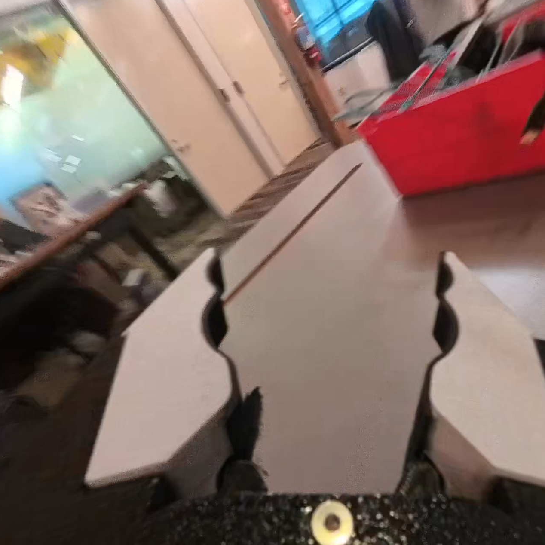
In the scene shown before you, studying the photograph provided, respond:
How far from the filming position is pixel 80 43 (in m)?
3.685

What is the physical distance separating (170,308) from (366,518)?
74 mm

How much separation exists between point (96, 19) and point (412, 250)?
176.80 inches

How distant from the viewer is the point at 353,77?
4146 millimetres

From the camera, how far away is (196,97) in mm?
4266

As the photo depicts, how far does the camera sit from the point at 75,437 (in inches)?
2.78

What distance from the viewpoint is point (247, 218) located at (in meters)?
3.853

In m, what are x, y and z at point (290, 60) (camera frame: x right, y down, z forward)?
(0.227, -2.065, 3.483)

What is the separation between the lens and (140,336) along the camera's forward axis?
0.094 metres

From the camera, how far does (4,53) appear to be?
3.387 m

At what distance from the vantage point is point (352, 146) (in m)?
0.775

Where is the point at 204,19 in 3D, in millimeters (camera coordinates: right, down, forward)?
(-713, -2914, 4310)

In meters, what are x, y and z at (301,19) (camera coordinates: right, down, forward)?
(0.315, -2.337, 3.299)

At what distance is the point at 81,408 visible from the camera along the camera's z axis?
76 mm

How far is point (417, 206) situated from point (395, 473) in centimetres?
30.4

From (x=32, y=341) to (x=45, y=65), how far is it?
116.58 inches

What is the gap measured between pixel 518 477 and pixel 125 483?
6.7 cm
